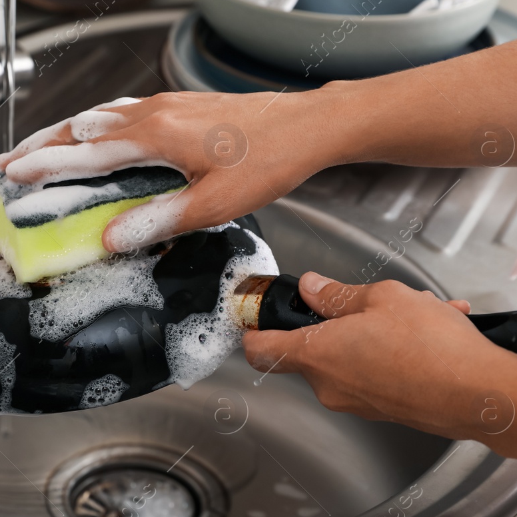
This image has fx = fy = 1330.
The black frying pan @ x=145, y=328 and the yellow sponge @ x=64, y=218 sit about 72 mm from each other.
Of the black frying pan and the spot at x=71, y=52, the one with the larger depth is the spot at x=71, y=52.
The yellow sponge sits 674 mm from the camera.
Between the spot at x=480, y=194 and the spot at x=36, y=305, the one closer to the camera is the spot at x=36, y=305.
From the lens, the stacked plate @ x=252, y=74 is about 929 mm away.
